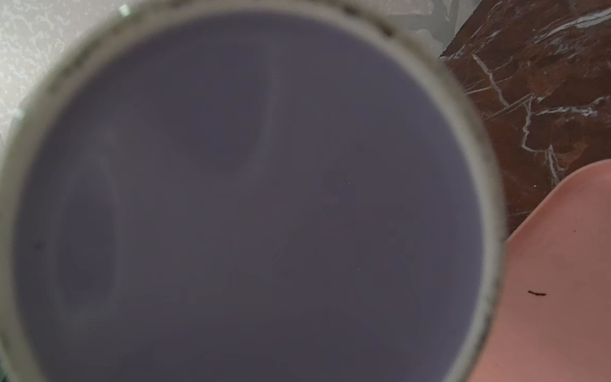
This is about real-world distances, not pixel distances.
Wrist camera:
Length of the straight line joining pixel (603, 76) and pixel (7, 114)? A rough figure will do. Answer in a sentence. That's roughly 32 inches.
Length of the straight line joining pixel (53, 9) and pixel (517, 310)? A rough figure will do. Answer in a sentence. That's roughly 28 inches.
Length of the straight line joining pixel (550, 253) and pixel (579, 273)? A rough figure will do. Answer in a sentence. That's roughly 1 inch.
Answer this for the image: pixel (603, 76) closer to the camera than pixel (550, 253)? No
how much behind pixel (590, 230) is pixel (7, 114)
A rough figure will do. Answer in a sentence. It's 10 inches deeper.
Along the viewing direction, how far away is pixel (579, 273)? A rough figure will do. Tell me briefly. Roughly 11 inches from the viewpoint.
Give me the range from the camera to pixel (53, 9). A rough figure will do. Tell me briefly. Estimated at 21 inches.
